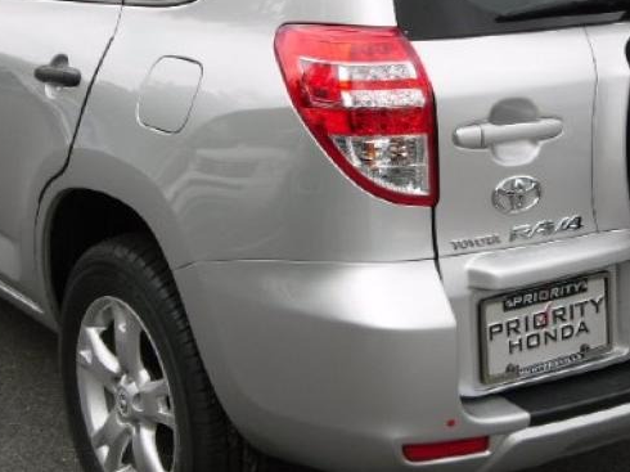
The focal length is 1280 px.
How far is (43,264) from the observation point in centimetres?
340

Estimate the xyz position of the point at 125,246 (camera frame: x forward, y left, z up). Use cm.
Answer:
(298, 44, -2)

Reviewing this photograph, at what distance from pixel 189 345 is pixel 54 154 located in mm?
692

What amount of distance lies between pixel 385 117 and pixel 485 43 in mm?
280

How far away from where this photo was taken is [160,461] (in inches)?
122

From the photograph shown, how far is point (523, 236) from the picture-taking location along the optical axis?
8.45 feet

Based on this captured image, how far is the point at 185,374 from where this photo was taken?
281cm

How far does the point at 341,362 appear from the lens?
248 centimetres

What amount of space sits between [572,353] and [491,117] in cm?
53

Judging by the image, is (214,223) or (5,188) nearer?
(214,223)

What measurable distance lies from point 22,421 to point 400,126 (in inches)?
75.8

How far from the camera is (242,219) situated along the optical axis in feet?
8.52

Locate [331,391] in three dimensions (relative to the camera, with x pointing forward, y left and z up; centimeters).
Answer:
(253, -3, -30)

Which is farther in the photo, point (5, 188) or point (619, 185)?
point (5, 188)

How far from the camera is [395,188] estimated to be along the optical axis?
2470 mm

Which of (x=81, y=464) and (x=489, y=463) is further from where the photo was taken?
(x=81, y=464)

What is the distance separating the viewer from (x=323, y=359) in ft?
8.24

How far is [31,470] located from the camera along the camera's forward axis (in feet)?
11.8

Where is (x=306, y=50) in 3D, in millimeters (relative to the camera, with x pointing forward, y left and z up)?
(2533, 17, 370)

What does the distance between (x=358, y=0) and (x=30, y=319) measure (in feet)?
8.43

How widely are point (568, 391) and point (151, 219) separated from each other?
96 centimetres
